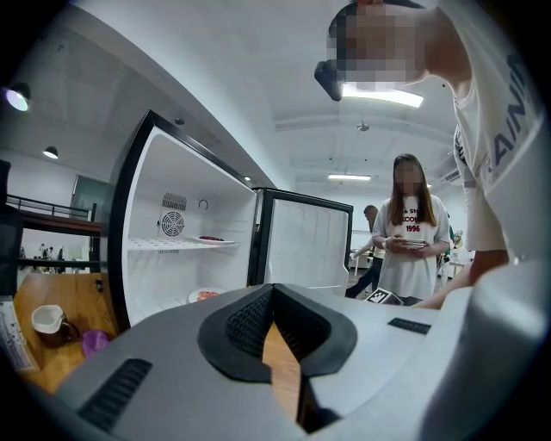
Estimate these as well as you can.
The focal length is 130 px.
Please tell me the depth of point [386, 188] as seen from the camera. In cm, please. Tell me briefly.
Point [386, 188] sits about 388.9 cm away.

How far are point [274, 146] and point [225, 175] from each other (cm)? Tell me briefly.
It comes to 289.0 cm.

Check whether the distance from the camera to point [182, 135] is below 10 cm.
No.

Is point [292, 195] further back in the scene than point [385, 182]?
No.

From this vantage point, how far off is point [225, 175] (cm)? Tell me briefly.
Roughly 32.0 cm from the viewpoint.

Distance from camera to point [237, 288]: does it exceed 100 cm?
No.

